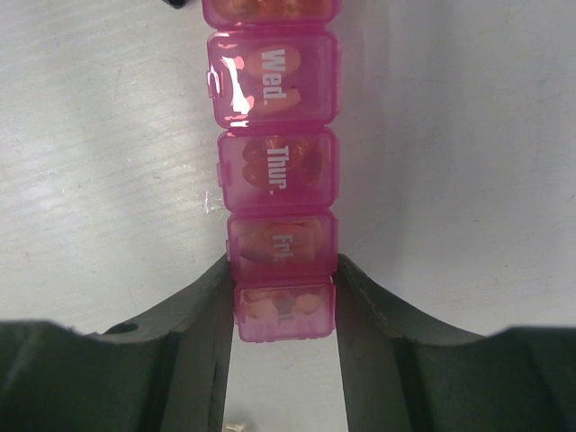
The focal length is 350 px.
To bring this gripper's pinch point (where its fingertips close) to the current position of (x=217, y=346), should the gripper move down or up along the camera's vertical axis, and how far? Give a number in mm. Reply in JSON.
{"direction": "down", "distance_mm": 20}

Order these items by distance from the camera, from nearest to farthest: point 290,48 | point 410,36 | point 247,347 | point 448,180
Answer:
1. point 290,48
2. point 410,36
3. point 448,180
4. point 247,347

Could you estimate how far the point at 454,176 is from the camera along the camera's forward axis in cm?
14.5

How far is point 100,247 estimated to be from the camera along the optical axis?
6.45 inches

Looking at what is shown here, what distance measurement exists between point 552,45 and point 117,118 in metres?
0.166

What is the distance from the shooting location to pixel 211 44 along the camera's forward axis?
104 mm

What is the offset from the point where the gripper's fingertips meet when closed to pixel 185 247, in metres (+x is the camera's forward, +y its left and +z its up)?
(0.014, 0.045, 0.003)

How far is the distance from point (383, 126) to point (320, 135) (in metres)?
0.038

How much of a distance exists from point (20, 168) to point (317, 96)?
13.1cm

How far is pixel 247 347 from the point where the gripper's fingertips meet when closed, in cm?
6.8

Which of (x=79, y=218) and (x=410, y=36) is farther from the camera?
(x=79, y=218)

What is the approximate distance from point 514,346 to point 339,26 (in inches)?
4.69

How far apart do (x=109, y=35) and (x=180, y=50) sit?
2.6cm

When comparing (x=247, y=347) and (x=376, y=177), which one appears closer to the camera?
(x=376, y=177)

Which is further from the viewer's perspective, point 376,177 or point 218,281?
point 376,177

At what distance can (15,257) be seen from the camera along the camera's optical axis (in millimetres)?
167

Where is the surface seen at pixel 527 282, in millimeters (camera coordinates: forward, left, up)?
(165, -117, -31)

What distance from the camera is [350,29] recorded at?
12.3 centimetres

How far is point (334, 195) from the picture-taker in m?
0.121

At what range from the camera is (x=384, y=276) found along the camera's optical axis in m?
0.166

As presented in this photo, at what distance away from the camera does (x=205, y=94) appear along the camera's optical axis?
13.4 cm

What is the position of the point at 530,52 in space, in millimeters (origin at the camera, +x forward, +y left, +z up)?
(125, -89, 60)

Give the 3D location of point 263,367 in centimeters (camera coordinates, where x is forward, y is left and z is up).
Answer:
(19.4, 1.3, -8.4)

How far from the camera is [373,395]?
0.261 feet

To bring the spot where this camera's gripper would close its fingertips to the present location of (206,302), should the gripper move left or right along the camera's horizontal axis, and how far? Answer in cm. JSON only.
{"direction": "left", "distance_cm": 1.9}

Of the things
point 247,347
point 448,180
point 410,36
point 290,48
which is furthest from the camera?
point 247,347

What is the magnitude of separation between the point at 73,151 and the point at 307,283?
111mm
